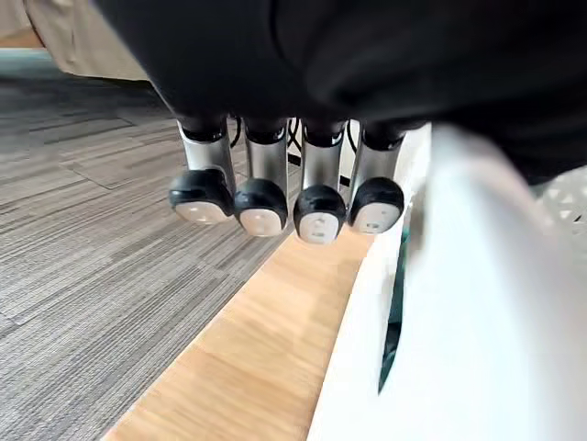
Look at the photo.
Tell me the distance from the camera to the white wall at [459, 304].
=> 57mm
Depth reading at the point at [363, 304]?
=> 181mm
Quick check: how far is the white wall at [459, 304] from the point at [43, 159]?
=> 1245mm
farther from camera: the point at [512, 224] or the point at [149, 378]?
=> the point at [149, 378]
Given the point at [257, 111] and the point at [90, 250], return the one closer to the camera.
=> the point at [257, 111]
